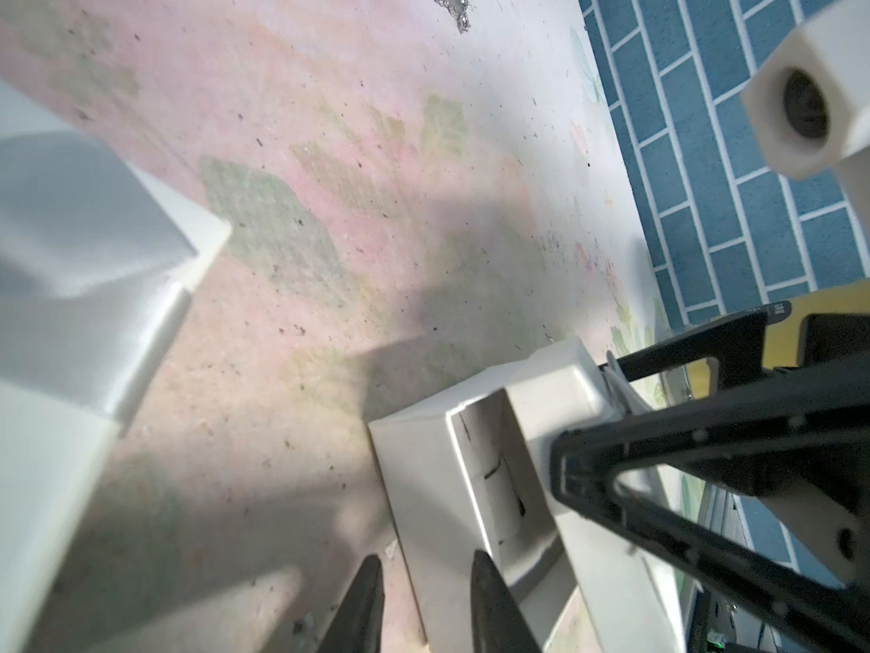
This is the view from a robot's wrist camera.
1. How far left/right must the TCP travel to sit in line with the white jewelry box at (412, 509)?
Something like 0.4 cm to the left.
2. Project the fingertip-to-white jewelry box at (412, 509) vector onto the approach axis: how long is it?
About 1.4 cm along the axis.
